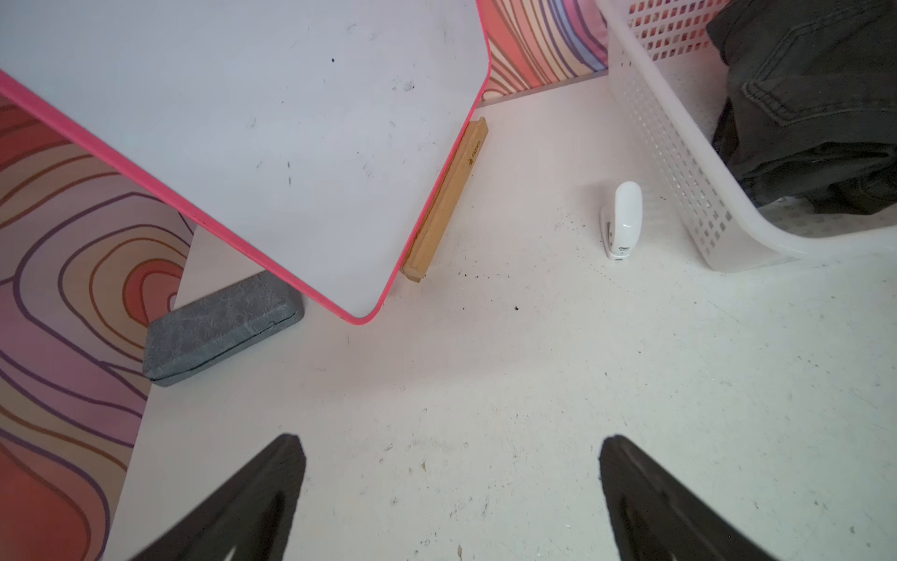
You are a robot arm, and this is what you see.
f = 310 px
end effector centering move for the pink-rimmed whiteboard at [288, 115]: 0.097 metres left and 0.083 metres up.
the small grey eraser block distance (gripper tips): 0.321 metres.
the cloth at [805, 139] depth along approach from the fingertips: 0.203 metres.
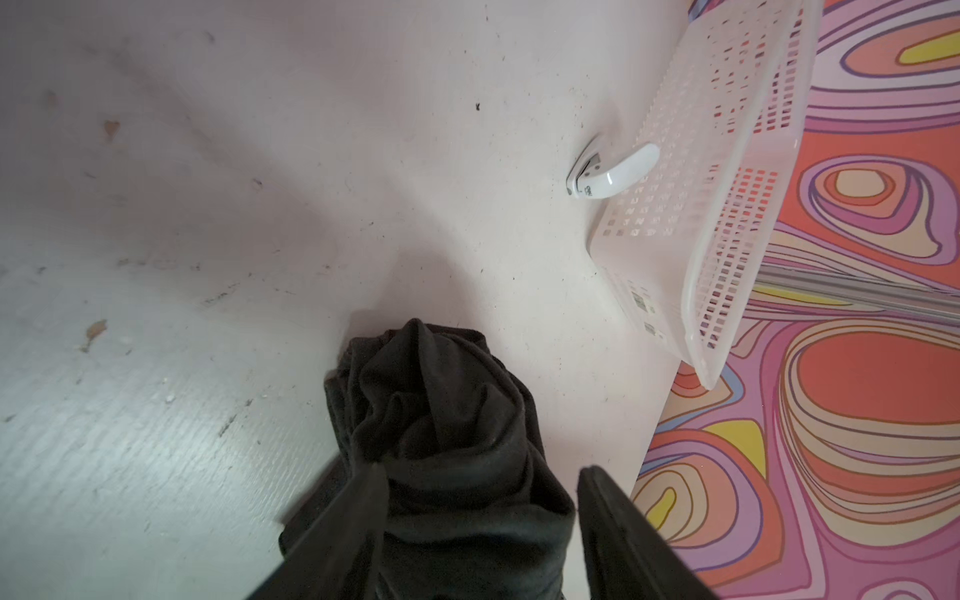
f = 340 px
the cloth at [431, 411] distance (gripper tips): 0.046 metres.
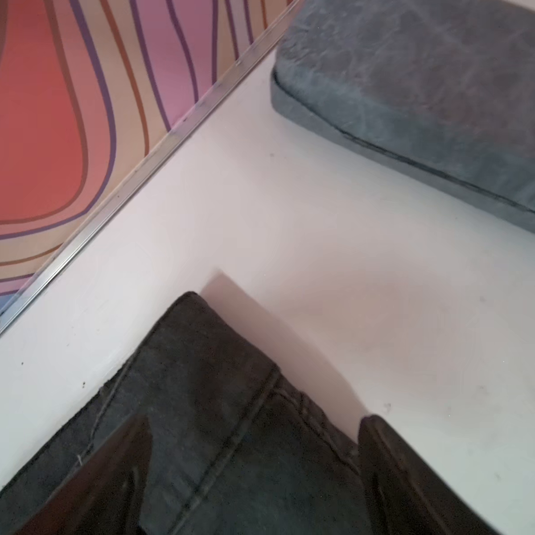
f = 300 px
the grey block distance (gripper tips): 0.144 metres.
